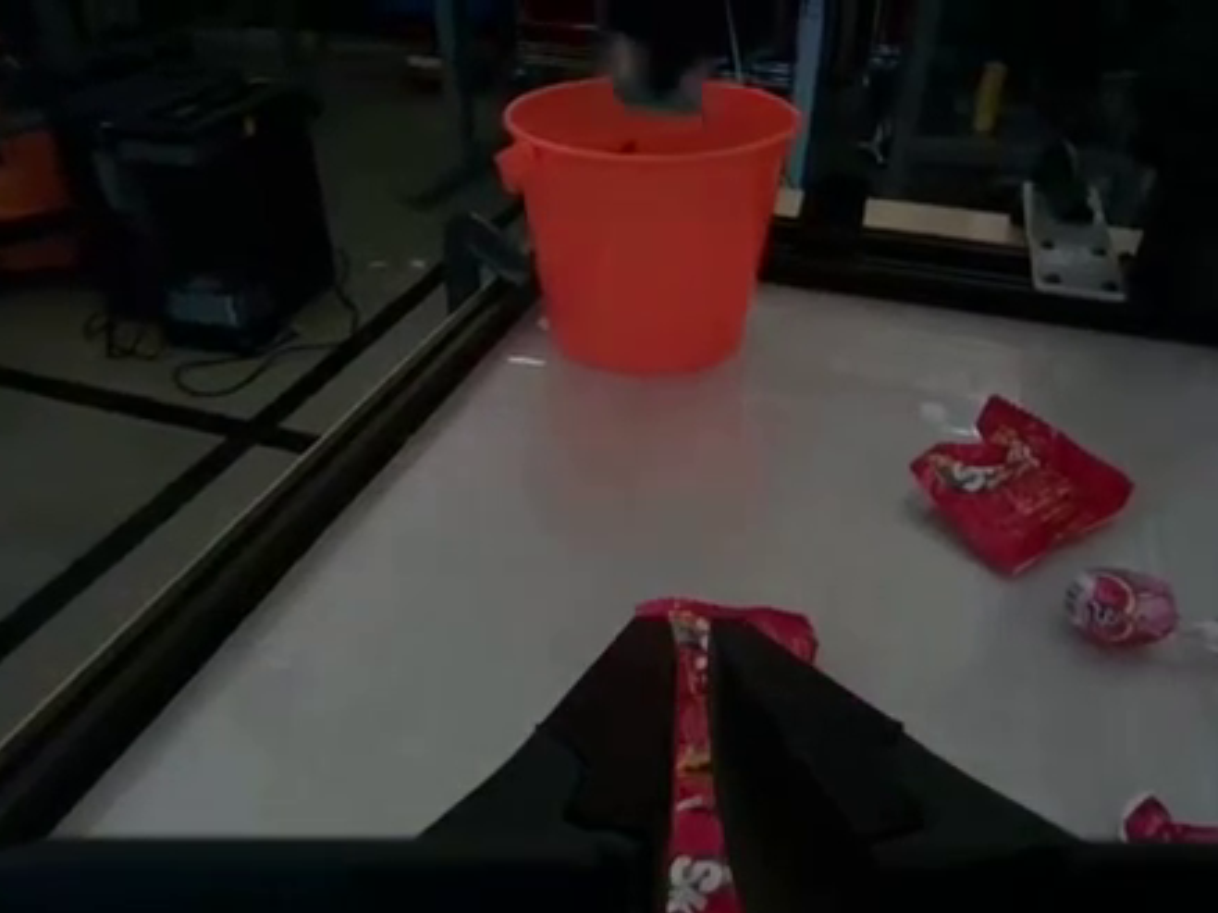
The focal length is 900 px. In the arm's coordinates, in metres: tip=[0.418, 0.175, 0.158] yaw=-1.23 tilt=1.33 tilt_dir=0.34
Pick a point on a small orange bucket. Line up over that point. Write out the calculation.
Small orange bucket: pixel (650, 206)
Spot straight below the gripper: below the image
Error right in the image ~ 0.002 m
Error up in the image ~ 0.335 m
Image right, in the arm's axes = (cos(yaw), sin(yaw)) = (cos(-1.23), sin(-1.23)) = (0.334, -0.942)
Image up, in the arm's axes = (-sin(yaw), cos(yaw)) = (0.942, 0.334)
Move = error right * image right + error up * image up = 0.002 * (0.334, -0.942) + 0.335 * (0.942, 0.334) = (0.316, 0.110) m
New position = tip + move = (0.418, 0.175) + (0.316, 0.110) = (0.734, 0.285) m
Distance to move = sqrt(0.316**2 + 0.110**2) = 0.335 m
Lined up already (within 0.02 m)? 0.335 >= 0.02, so no
